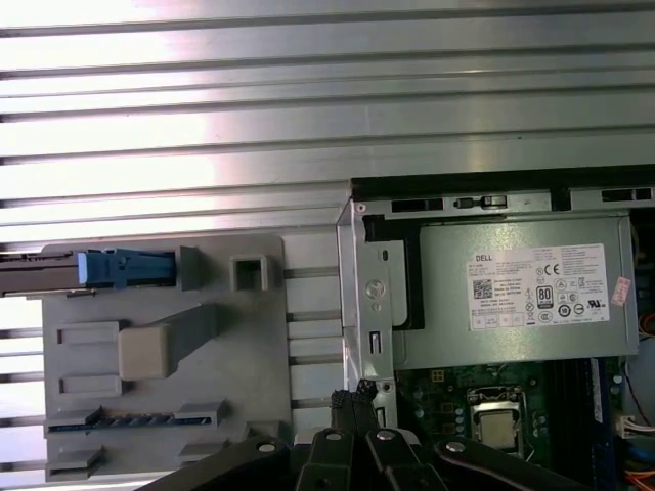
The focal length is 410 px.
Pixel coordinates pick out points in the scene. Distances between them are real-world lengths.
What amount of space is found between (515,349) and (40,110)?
44.0 cm

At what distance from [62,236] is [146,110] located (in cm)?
14.0

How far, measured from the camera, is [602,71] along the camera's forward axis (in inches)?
15.13

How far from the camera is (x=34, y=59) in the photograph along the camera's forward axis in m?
0.373

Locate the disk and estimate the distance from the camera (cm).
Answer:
[115, 269], 23.4 cm

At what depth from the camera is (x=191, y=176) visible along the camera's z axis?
374mm

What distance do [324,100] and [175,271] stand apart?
0.672ft

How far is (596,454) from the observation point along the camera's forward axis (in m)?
0.342

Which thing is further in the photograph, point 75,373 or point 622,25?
point 622,25

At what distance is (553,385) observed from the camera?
0.356 meters

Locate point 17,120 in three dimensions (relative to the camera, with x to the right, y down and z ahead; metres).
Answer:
(-0.289, -0.121, 0.373)

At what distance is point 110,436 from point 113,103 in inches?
11.94

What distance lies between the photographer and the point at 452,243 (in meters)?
0.217

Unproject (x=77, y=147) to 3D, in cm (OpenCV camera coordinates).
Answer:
(-23.3, -9.5, 37.2)

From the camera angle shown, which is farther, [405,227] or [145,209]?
[145,209]

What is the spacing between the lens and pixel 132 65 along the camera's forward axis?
37.5 centimetres

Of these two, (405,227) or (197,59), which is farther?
(197,59)

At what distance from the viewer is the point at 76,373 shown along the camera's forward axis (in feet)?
1.171
